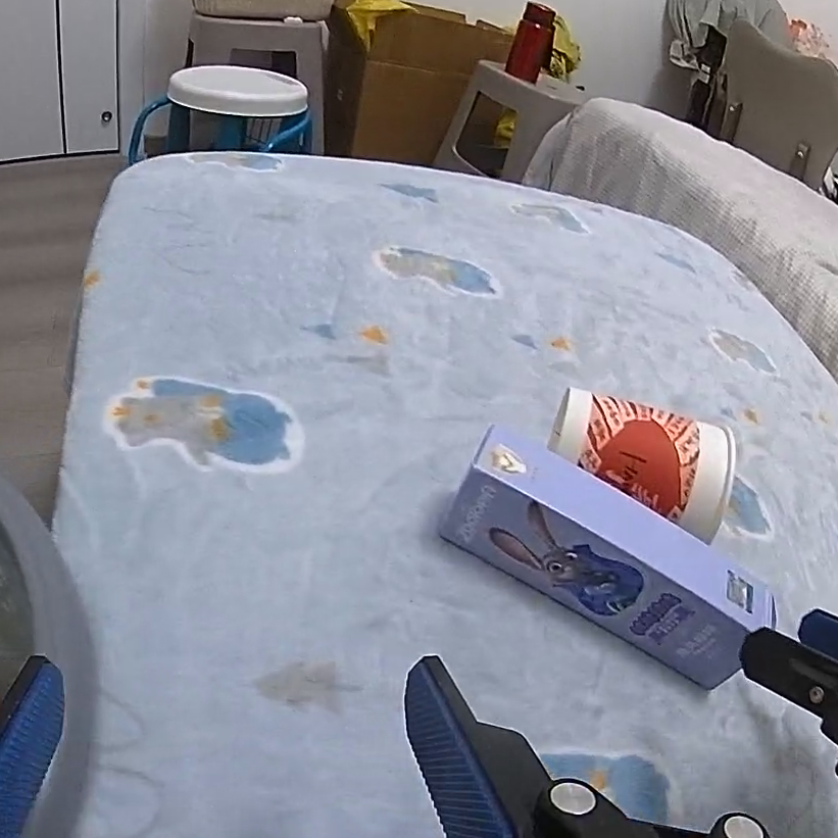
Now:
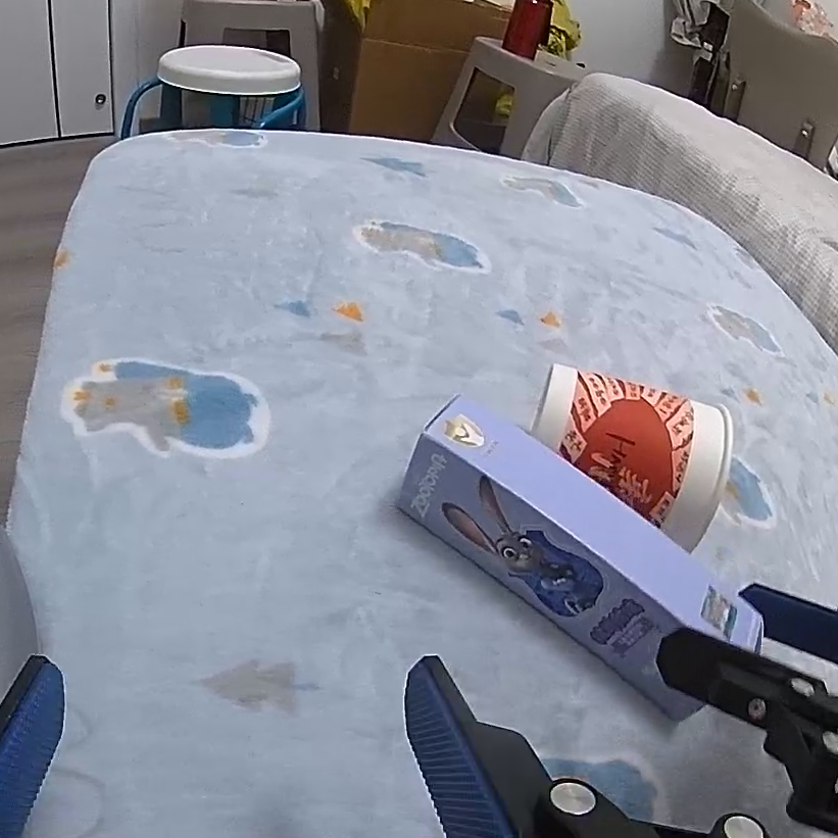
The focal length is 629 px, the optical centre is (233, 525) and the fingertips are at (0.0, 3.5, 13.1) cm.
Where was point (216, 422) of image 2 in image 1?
[254, 439]
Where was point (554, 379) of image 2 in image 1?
[571, 401]
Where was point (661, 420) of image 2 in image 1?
[670, 439]
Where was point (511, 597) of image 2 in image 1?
[548, 604]
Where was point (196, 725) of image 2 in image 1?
[247, 724]
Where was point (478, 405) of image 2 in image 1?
[506, 429]
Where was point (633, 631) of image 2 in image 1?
[669, 620]
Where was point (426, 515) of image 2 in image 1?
[470, 540]
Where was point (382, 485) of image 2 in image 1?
[413, 501]
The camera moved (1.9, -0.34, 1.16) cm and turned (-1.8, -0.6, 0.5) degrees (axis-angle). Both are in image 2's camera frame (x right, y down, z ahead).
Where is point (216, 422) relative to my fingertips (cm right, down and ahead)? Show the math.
Match in image 1: (254, 439)
Lens distortion: small
Without the rotation = (254, 439) rotated by (1.8, 0.6, -0.5) degrees = (260, 419)
Disparity in x = 260 - 216 = 44 px
Pixels from centre = 260 - 233 = 27 px
Depth = (focal length · move right - pixels from centre · move ahead) / disparity = (629 · 1.9 - 27 · 1.16) / 44 = (1195.1 - 31.32) / 44 = 1163.78 / 44 = 26.4 cm
Right of the camera = (x - centre x) · depth / focal length = (216 - 233) · 26.4 / 629 = -0.7 cm
Down from the camera = (y - centre y) · depth / focal length = (422 - 525) · 26.4 / 629 = -4.3 cm
From the fingertips = (right, down, depth) - fingertips = (-0.7, -4.3, 26.4) - (0.0, 3.5, 13.1) = (-0.7, -7.8, 13.3) cm
Between the fingers? no
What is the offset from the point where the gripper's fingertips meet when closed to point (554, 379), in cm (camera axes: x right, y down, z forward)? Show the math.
Match in image 1: (571, 401)
Lens distortion: too large to triangulate
Depth ≈ 22.0 cm
Right of the camera ≈ 12.6 cm
Down from the camera ≈ -5.8 cm
From the fingertips = (right, down, depth) - fingertips = (12.6, -5.8, 22.0) - (0.0, 3.5, 13.1) = (12.6, -9.3, 8.9) cm
Between the fingers? no
